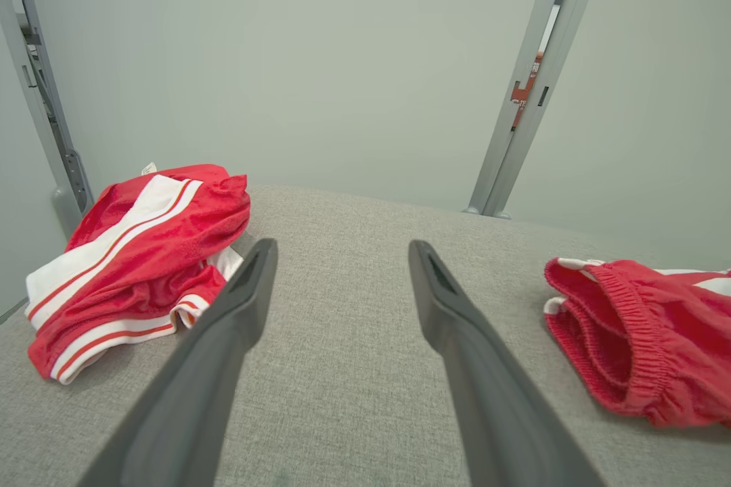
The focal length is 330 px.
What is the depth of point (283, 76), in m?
0.65
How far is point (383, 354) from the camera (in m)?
0.22
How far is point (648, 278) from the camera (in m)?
0.21
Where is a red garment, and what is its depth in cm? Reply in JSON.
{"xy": [658, 330], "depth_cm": 19.0}
